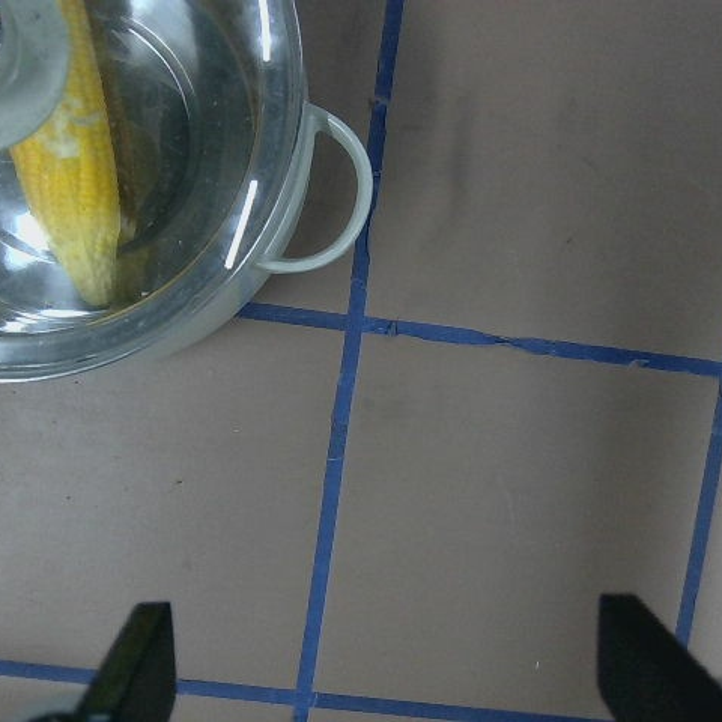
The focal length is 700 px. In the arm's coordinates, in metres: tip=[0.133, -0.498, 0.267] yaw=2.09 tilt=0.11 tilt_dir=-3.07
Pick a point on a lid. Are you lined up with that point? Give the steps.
Lid: at (41, 256)
Going straight down, the gripper lands at: (330, 450)
Gap right in the image ≈ -0.146 m
Gap up in the image ≈ 0.111 m
Image right, in the arm's axes = (cos(yaw), sin(yaw)) = (cos(2.09), sin(2.09)) = (-0.496, 0.868)
Image up, in the arm's axes = (-sin(yaw), cos(yaw)) = (-0.868, -0.496)
Move = gap right × image right + gap up × image up = -0.146 × (-0.496, 0.868) + 0.111 × (-0.868, -0.496) = (-0.024, -0.182) m
Target = tip + move = (0.133, -0.498) + (-0.024, -0.182) = (0.109, -0.680) m
Length of the move = √((-0.024)² + (-0.182)²) = 0.184 m
Lined up (within 0.02 m)? 0.184 ≥ 0.02, so no
